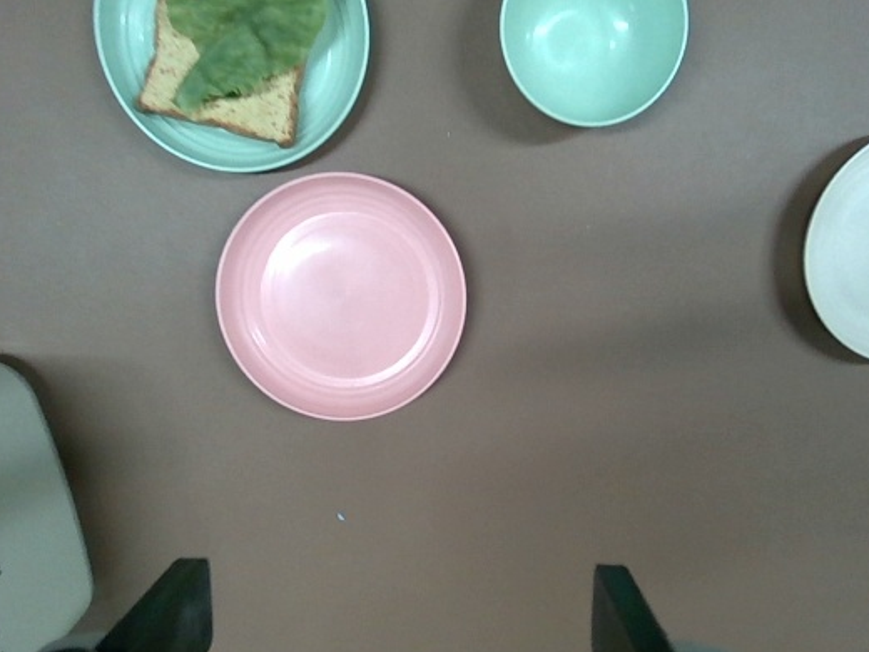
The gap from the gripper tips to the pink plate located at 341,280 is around 15.7 inches.
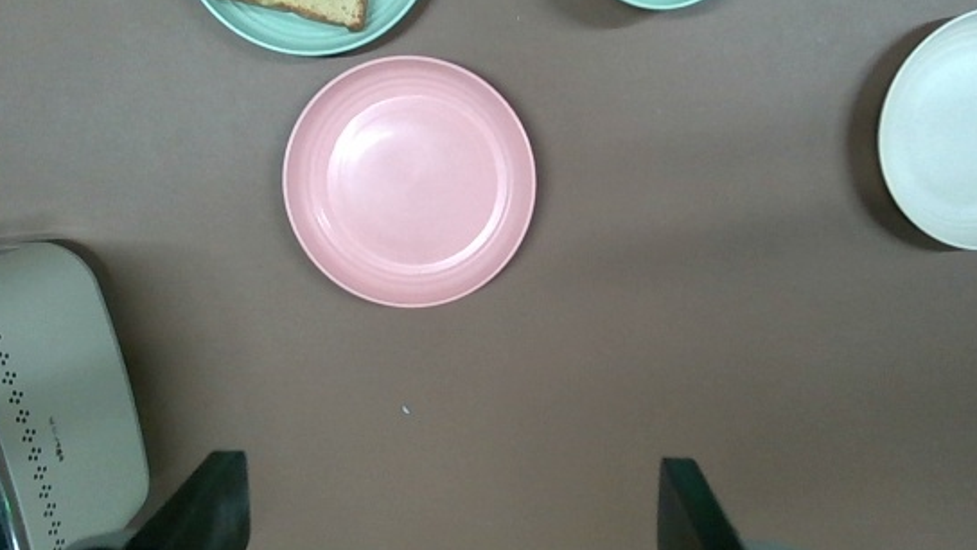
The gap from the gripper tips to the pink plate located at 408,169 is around 16.7 inches.
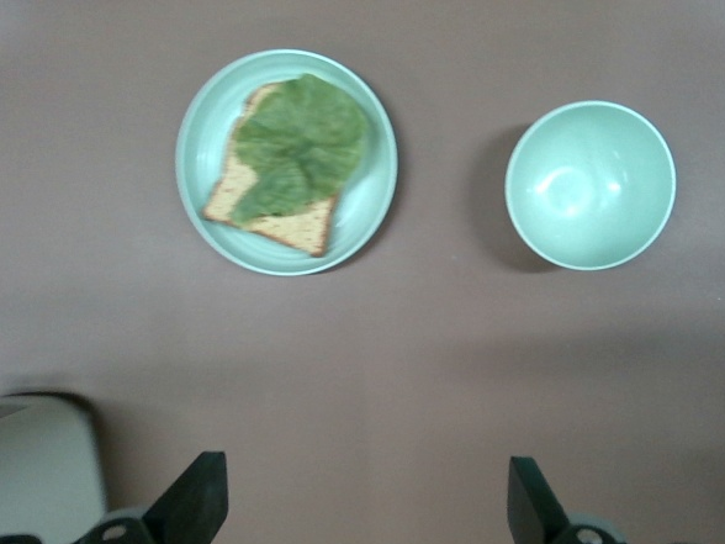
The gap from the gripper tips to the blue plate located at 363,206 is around 12.4 inches.
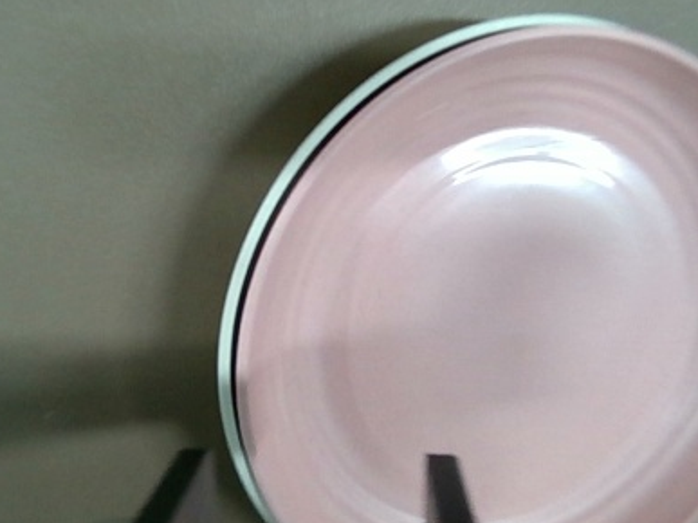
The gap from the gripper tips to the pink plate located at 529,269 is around 4.3 inches.
